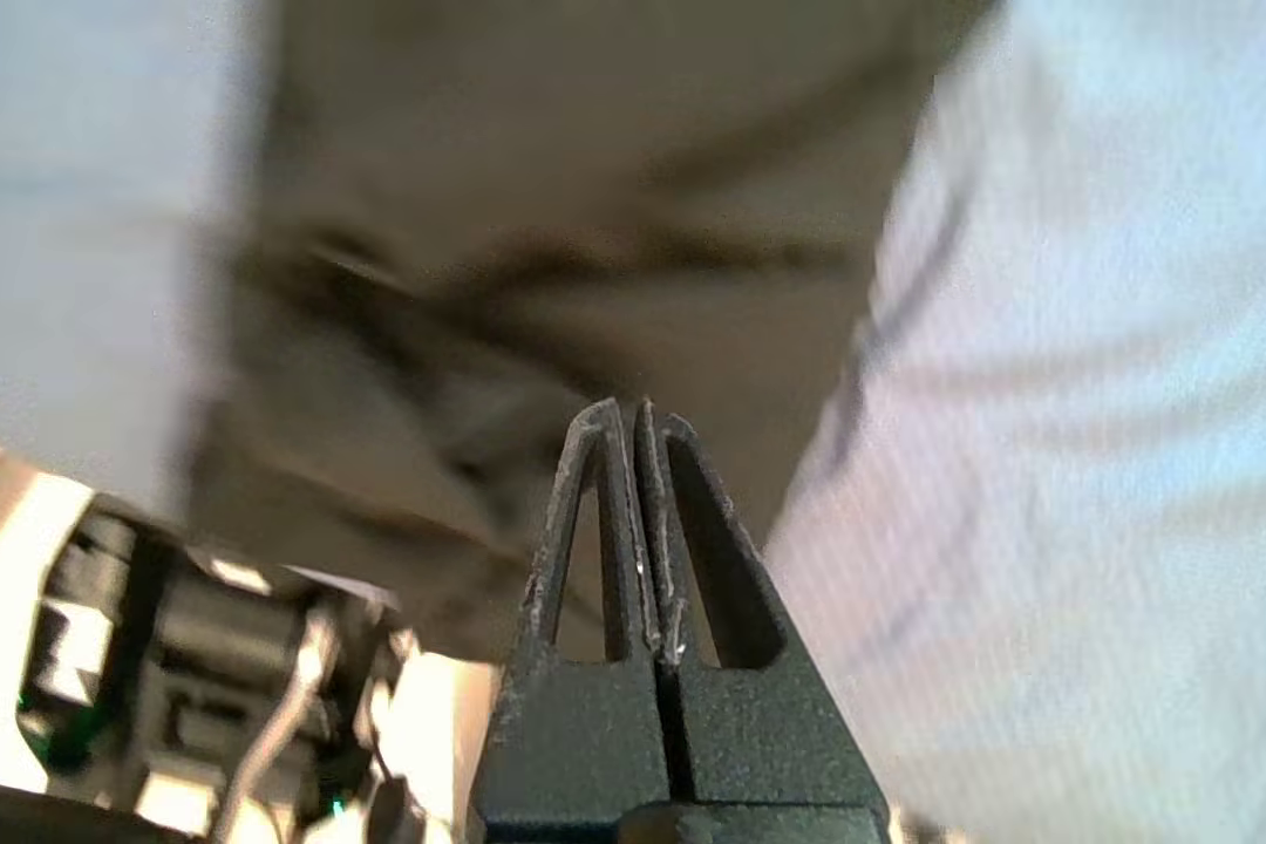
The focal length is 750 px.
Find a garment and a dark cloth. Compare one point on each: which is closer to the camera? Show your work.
Garment: pixel (1045, 531), depth ≈ 29.7 cm
Dark cloth: pixel (570, 203), depth ≈ 21.7 cm
Comparison: 21.7 < 29.7
Closer to the camera: dark cloth
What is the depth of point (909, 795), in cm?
33.0
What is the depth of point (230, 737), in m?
0.714
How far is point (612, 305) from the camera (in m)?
0.231
